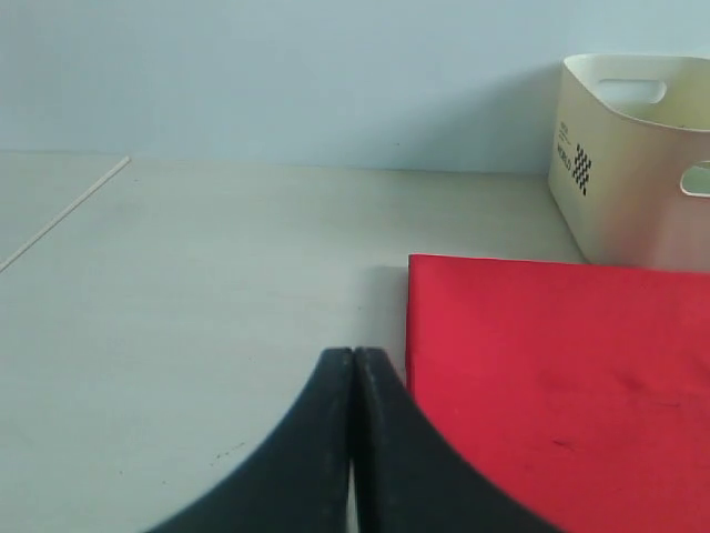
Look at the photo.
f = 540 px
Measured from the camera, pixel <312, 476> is 6.9 centimeters away.
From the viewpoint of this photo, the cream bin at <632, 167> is 42.5 centimeters away.
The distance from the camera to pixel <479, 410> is 33.1 centimeters.
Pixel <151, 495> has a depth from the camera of 30.0 centimeters.
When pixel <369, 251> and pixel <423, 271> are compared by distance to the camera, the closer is pixel <423, 271>.
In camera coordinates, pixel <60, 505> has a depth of 29.5 centimeters.
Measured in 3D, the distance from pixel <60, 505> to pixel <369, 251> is 30.9 centimeters.
